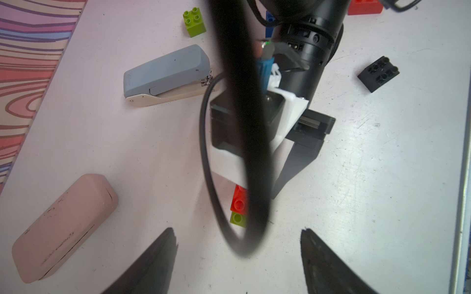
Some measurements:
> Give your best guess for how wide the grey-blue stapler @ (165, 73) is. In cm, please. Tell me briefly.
In reality, the grey-blue stapler @ (165, 73) is 6.6cm wide.
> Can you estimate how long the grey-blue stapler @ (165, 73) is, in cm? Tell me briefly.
The true length of the grey-blue stapler @ (165, 73), not its pixel size, is 13.8cm.
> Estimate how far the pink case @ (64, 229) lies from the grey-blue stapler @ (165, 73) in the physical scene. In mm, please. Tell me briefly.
Measured point to point, the grey-blue stapler @ (165, 73) and the pink case @ (64, 229) are 261mm apart.
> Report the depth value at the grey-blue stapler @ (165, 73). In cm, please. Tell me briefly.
The estimated depth of the grey-blue stapler @ (165, 73) from the camera is 23.0cm.
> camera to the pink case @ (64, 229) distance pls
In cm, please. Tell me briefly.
The pink case @ (64, 229) lies at roughly 24.1cm from the camera.
